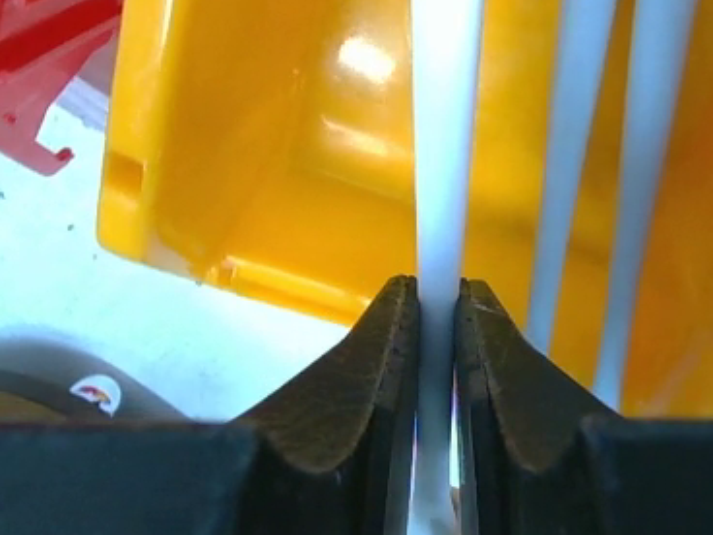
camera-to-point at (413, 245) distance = 19 cm
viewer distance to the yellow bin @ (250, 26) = 14 cm
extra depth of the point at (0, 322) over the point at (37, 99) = 11 cm
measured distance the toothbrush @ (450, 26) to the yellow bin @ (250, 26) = 5 cm
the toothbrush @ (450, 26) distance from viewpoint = 10 cm
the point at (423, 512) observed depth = 14 cm
